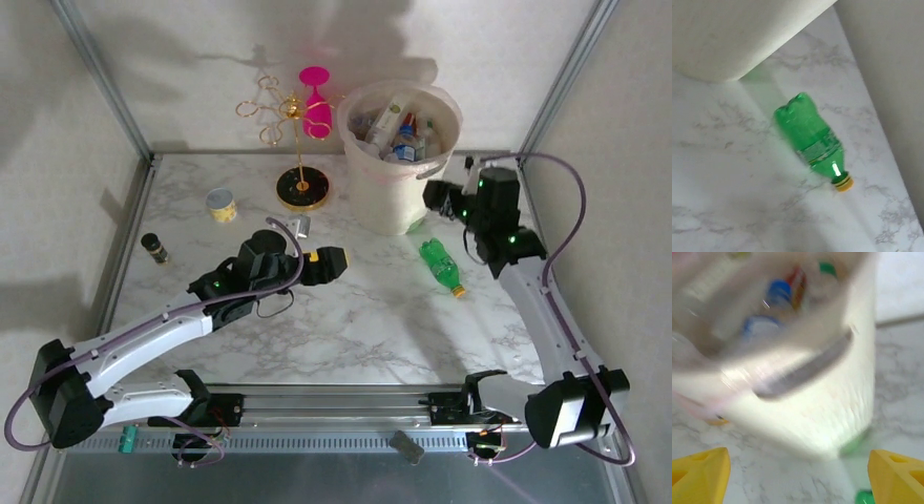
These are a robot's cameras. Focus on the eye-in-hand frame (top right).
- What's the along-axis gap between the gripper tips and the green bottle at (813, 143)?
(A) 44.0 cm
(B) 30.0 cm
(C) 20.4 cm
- B
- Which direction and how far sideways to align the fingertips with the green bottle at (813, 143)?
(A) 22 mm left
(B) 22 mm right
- B
